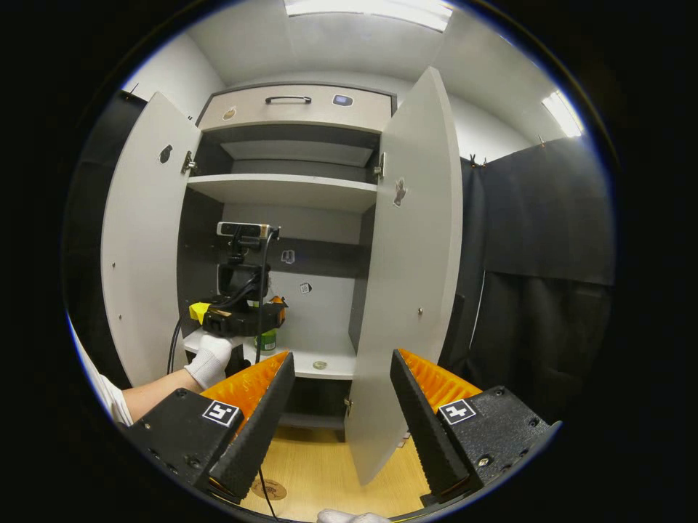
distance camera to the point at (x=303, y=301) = 67 cm
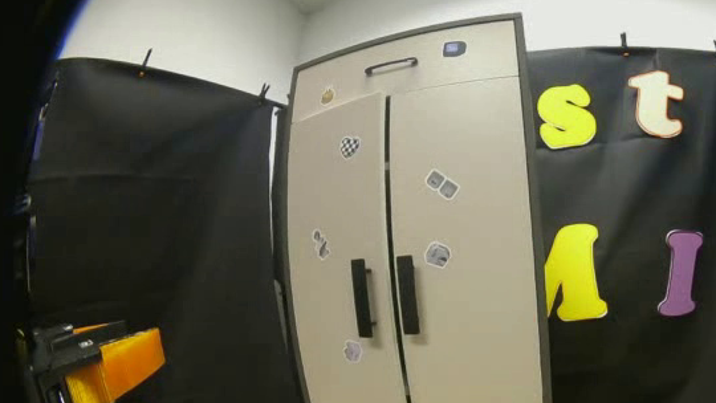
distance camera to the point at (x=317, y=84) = 86 cm
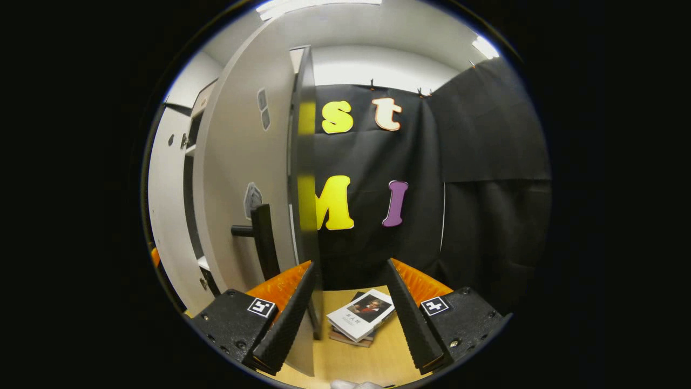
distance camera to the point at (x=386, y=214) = 92 cm
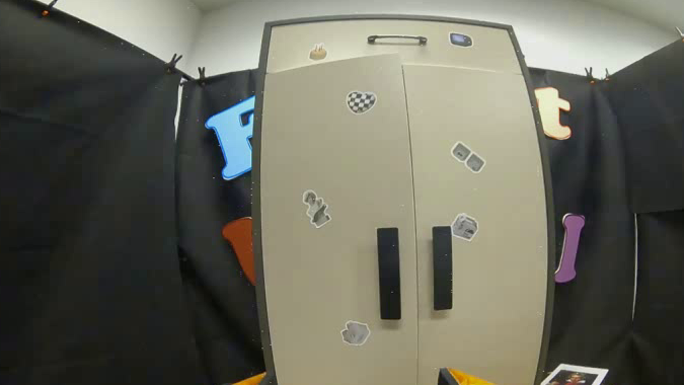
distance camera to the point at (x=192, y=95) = 116 cm
